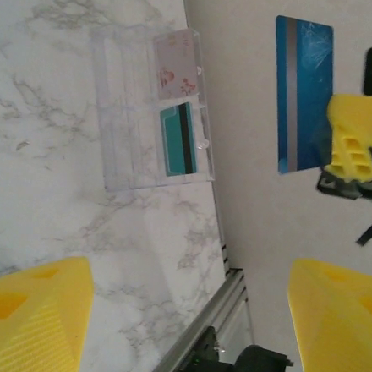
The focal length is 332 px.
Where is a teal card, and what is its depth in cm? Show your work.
Pixel: (178, 139)
Edges: (174, 106), (181, 174)
Apparent size = sqrt((181 - 174)^2 + (174 - 106)^2) = 68 px
Actual size ≈ 8.3 cm
Distance = focal length * actual size / apparent size = 332 * 8.3 / 68 = 40.5 cm
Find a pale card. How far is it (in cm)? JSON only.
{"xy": [176, 55], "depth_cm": 42.3}
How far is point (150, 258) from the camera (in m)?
0.456
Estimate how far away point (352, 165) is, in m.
0.219
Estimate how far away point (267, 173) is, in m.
0.725
